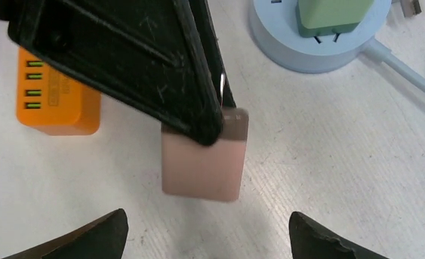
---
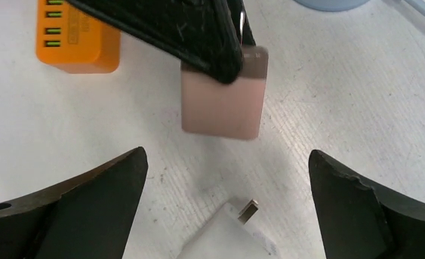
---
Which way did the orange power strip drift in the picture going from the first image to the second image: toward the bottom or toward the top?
toward the top
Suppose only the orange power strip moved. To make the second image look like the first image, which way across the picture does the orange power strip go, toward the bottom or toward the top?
toward the bottom
